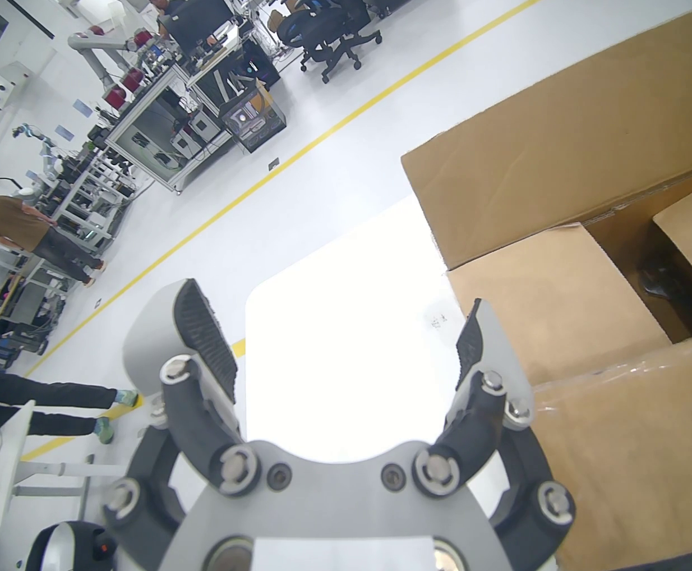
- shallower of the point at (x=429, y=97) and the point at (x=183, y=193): the point at (x=429, y=97)
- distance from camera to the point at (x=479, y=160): 0.24 m
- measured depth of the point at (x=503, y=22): 1.71 m
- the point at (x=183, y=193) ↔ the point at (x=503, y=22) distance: 3.45 m
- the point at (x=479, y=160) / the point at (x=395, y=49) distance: 2.76 m
